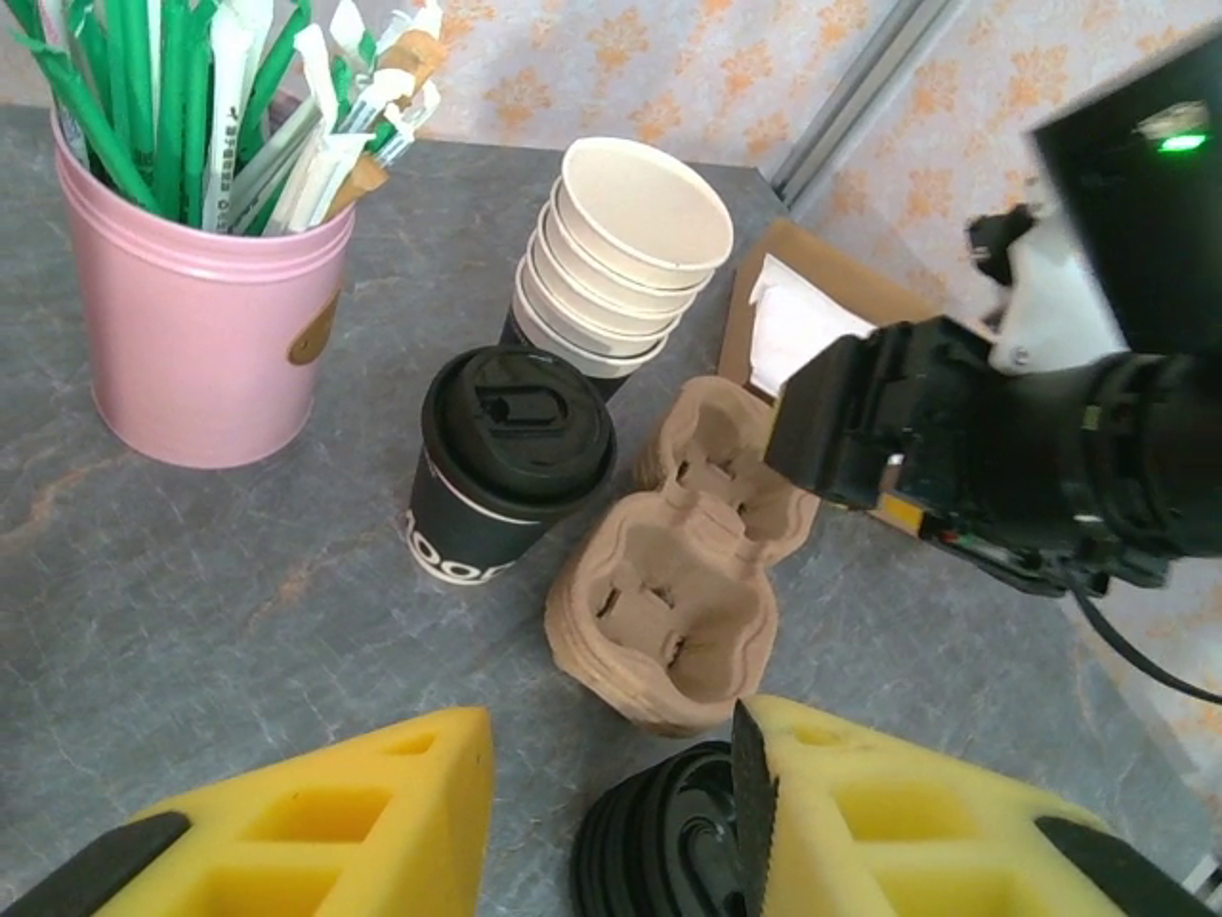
Input: Considering only the image's vertical axis, to reach the brown pulp cup carrier, which way does the top lid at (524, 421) need to move?
A. down B. up
Output: A
Input: Check this for me: is the top lid wider than 2 inches?
A. Yes B. No
Output: A
